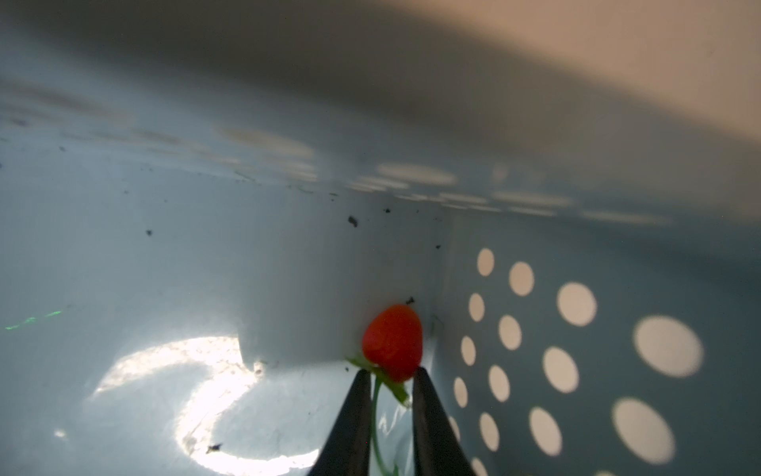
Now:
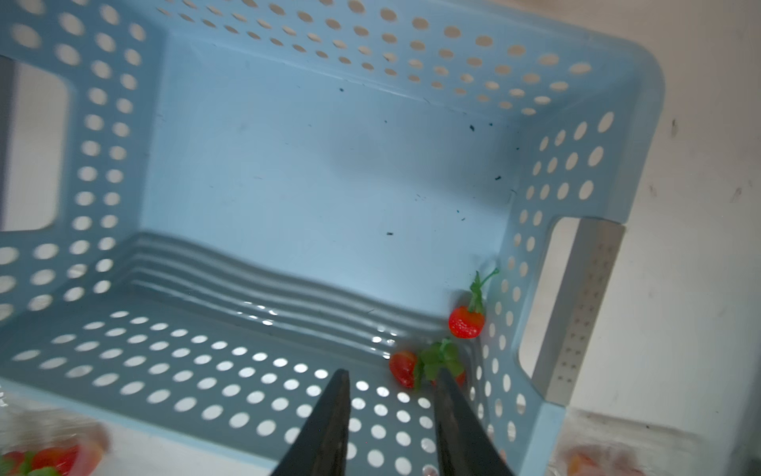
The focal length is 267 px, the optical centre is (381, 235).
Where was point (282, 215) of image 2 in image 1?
out of view
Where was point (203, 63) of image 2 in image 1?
out of view
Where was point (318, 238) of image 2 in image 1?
out of view
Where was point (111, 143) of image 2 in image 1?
out of view
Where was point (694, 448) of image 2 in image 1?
out of view
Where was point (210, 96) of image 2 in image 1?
out of view
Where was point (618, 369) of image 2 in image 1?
out of view
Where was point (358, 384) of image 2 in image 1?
out of view
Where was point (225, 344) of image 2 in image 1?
out of view
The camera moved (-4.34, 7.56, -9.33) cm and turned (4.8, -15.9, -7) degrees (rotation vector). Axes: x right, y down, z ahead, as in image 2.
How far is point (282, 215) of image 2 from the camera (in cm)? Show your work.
In image 1: out of view, so can't triangulate
Depth ≈ 19.9 cm
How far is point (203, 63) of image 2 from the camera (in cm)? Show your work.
In image 1: out of view, so can't triangulate
Depth ≈ 19.2 cm
